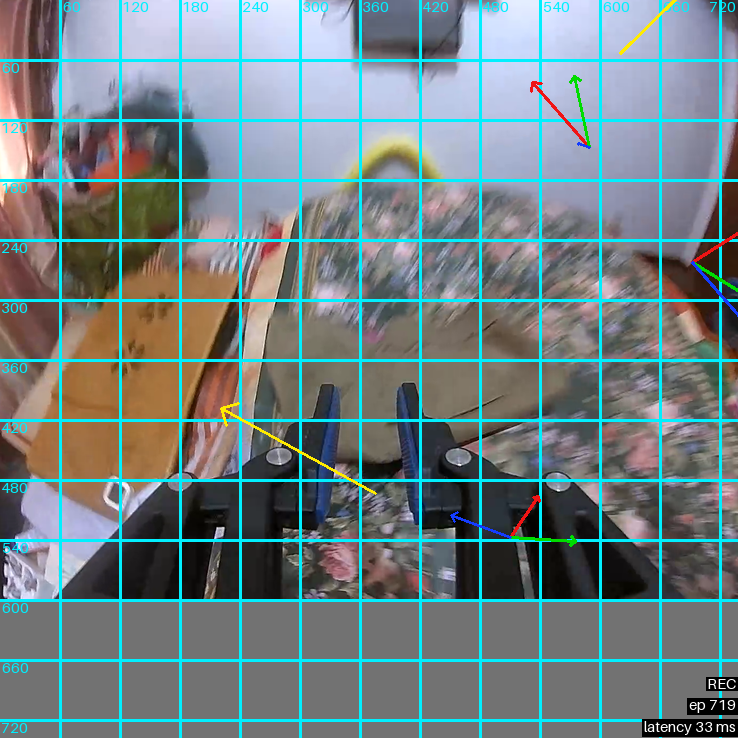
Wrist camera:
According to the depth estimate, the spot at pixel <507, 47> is ninety-five centimetres from the camera.
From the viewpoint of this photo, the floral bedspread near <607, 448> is twenty-six centimetres away.
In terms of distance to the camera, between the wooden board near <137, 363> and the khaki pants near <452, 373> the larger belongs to the wooden board.
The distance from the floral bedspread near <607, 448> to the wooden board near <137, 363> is sixty-nine centimetres.
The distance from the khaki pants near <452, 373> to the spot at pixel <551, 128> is one hundred thirty-nine centimetres.
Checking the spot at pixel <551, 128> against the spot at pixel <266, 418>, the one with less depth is the spot at pixel <266, 418>.
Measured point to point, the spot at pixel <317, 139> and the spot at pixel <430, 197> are eighty-two centimetres apart.
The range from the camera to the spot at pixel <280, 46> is ninety-eight centimetres.
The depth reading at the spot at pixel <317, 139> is one hundred twenty-six centimetres.
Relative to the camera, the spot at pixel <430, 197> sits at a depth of sixty-seven centimetres.
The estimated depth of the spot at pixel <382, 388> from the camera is thirty-six centimetres.
